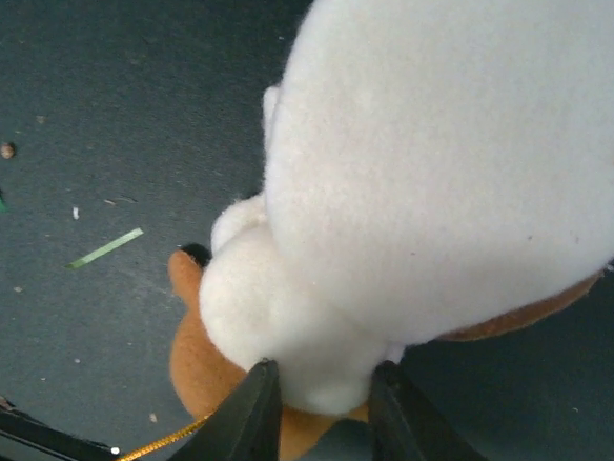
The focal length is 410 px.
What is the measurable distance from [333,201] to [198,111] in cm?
4.8

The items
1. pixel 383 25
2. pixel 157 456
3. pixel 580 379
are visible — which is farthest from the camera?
pixel 157 456

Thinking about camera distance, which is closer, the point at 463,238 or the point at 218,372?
the point at 463,238

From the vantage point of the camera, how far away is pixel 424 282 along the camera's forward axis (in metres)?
0.074

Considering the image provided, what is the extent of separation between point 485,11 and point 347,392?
74mm

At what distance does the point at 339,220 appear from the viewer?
7.4 cm

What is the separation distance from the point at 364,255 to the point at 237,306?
29 mm

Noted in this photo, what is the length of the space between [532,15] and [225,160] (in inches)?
2.70

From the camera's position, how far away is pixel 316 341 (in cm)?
8.2

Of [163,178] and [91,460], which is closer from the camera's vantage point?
[163,178]

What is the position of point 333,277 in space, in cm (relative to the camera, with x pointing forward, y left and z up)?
(7.7, -0.5, -0.9)

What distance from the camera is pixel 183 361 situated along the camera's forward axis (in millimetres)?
99

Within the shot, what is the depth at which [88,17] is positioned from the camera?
102mm

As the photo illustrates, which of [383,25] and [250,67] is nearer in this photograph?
[383,25]

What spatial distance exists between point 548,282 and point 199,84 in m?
0.087

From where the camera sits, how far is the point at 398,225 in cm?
7.2

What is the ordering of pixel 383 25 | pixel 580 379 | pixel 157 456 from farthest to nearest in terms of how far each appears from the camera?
pixel 157 456, pixel 580 379, pixel 383 25

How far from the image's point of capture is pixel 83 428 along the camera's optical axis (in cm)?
11.7

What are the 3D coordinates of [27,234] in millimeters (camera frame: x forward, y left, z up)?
(112, 76, -1)

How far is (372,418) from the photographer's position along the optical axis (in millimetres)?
91

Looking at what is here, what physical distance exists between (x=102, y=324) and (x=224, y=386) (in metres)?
0.042

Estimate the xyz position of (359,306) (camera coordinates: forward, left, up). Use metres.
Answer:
(0.077, -0.010, -0.014)

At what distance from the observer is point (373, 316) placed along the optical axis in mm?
77
